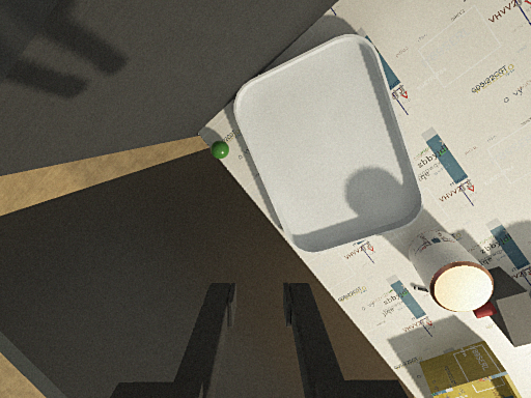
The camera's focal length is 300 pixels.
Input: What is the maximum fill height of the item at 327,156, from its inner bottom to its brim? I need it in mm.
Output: Approximately 24mm.
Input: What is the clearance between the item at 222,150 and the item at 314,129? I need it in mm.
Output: Approximately 33mm.
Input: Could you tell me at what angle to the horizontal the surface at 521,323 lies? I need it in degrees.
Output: Approximately 0 degrees.
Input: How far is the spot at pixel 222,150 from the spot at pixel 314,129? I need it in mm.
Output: Approximately 147mm.
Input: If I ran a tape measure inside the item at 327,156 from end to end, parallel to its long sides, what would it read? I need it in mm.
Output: Approximately 284mm.
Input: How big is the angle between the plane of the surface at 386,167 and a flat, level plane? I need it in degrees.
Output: Approximately 0 degrees.
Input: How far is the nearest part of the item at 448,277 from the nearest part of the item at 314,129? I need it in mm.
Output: Approximately 33mm.
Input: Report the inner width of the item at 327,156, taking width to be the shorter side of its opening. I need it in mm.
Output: Approximately 208mm.
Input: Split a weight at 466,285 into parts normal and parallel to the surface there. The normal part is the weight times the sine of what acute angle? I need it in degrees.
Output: Approximately 90 degrees.
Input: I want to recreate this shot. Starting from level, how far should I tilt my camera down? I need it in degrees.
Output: Approximately 71 degrees.
